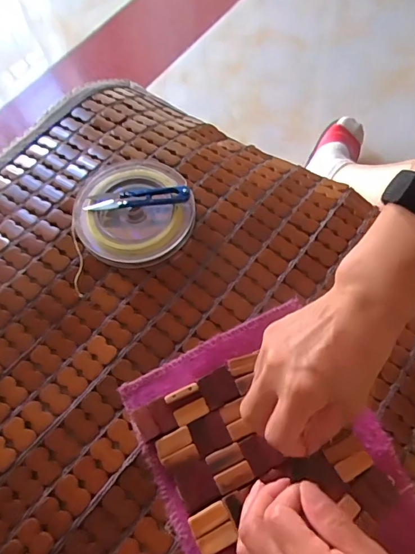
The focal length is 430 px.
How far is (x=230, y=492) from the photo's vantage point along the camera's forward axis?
31.8cm

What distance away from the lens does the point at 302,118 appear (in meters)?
0.969

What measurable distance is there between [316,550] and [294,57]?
3.420ft

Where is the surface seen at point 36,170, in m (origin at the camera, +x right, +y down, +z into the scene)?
(-0.188, -0.117, 0.470)

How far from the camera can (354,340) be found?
26.7 centimetres

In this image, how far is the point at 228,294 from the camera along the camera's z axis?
1.288 ft

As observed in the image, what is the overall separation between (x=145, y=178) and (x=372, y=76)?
2.550ft

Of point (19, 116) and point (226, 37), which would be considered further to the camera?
point (19, 116)

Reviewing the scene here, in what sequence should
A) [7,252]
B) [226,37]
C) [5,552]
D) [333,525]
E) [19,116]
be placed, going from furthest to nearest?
1. [19,116]
2. [226,37]
3. [7,252]
4. [5,552]
5. [333,525]

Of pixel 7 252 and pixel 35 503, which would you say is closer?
pixel 35 503

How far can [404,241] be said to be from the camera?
261 mm

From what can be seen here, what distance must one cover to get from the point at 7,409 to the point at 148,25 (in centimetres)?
108.7

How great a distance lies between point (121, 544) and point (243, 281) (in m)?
0.230

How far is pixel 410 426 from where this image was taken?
13.84 inches

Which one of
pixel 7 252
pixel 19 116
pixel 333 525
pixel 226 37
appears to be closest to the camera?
pixel 333 525

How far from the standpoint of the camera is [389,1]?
108.6 cm

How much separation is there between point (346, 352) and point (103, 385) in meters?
0.204

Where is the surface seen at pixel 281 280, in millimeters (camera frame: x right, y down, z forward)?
(69, 3, 397)

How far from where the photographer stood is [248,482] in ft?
1.051

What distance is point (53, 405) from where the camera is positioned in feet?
1.163

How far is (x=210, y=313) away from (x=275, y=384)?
0.395 feet

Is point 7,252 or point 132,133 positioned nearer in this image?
point 7,252

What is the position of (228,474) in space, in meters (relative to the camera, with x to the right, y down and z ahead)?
(0.016, 0.149, 0.323)
